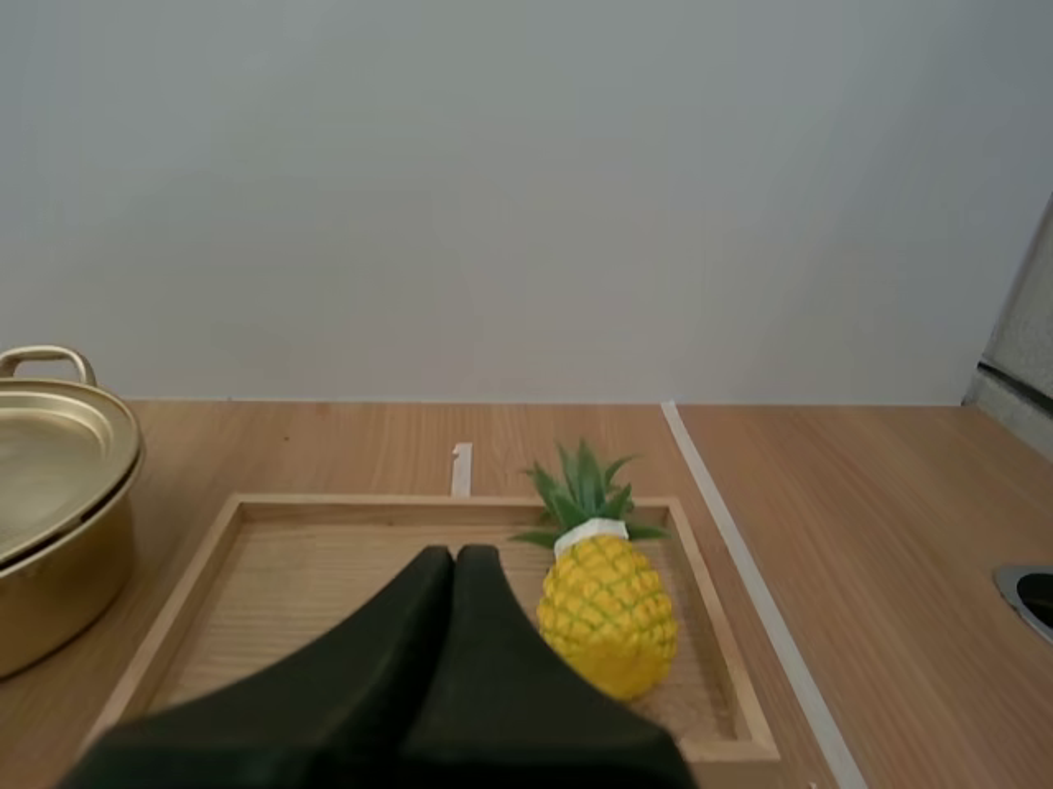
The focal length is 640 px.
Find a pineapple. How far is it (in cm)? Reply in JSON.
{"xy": [604, 609], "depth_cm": 25.2}
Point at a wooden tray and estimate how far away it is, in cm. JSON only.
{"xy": [283, 566], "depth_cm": 34.0}
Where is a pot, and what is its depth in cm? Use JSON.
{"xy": [71, 442], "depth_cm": 32.2}
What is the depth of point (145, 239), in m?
0.439
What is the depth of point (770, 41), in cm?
39.5
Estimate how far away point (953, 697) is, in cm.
29.7
